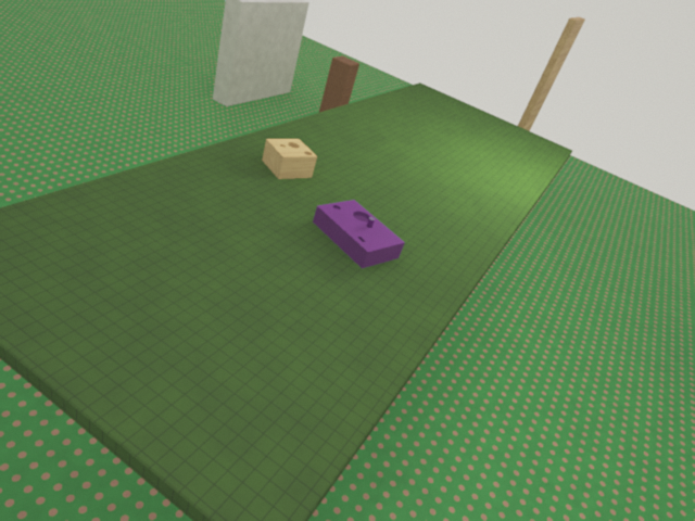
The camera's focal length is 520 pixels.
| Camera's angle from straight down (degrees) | 56° |
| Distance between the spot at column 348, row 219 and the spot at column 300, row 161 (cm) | 22.7 cm |
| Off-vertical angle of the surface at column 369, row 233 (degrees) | 90° |
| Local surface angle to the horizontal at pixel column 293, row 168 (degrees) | 90° |
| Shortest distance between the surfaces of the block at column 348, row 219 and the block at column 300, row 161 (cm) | 15.9 cm |
